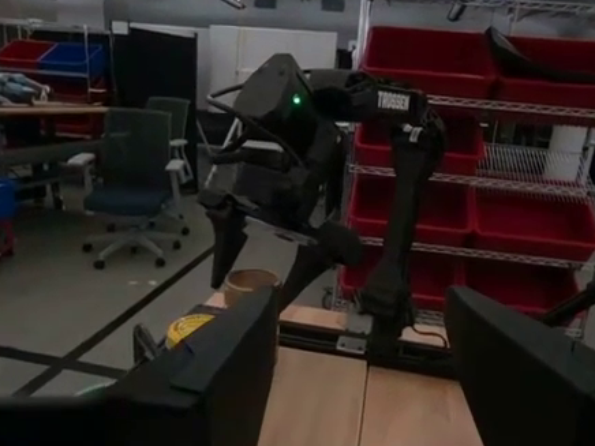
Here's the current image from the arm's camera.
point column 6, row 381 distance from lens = 192 centimetres.
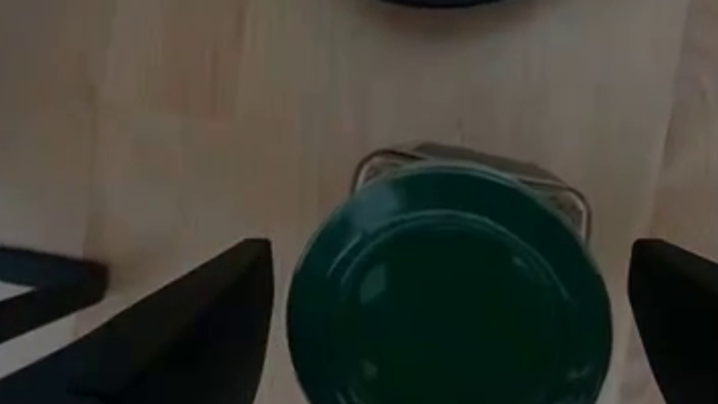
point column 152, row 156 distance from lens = 21 centimetres.
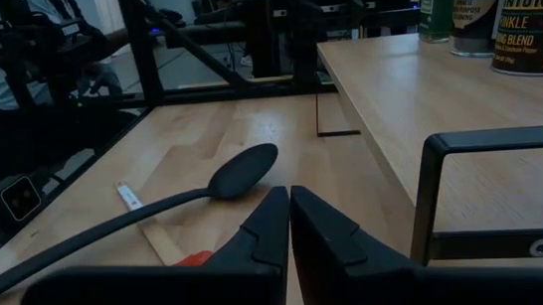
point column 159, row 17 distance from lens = 68 centimetres.
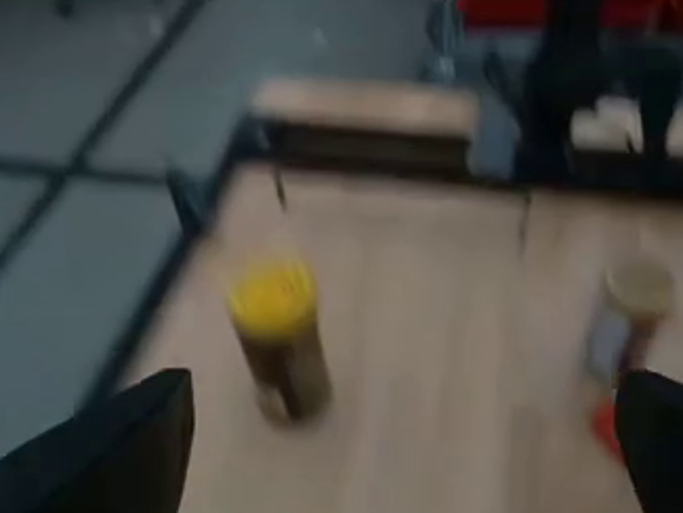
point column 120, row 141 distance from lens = 234 centimetres.
